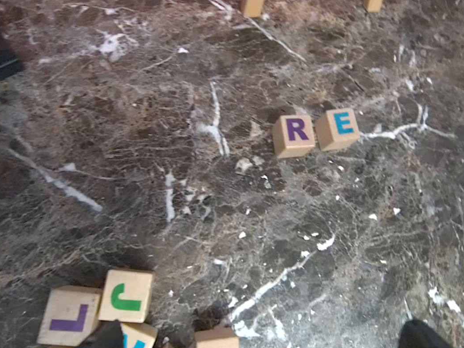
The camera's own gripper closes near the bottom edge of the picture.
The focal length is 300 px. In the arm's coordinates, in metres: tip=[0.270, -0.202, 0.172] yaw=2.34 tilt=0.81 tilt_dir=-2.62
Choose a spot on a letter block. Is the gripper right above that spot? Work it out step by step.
Letter block: pixel (216, 343)
Spot straight below the gripper: (209, 293)
Offset right in the image ≈ 0.003 m
Offset up in the image ≈ -0.029 m
Image right, in the arm's axes = (cos(yaw), sin(yaw)) = (cos(2.34), sin(2.34)) = (-0.696, 0.718)
Image up, in the arm's axes = (-sin(yaw), cos(yaw)) = (-0.718, -0.696)
Move = offset right · image right + offset up · image up = 0.003 · (-0.696, 0.718) + (-0.029) · (-0.718, -0.696) = (0.019, 0.022) m
Goal = tip + move = (0.270, -0.202) + (0.019, 0.022) = (0.289, -0.180) m
Distance to move = √(0.019² + 0.022²) = 0.029 m
Lined up (within 0.02 m)? 0.029 ≥ 0.02, so no
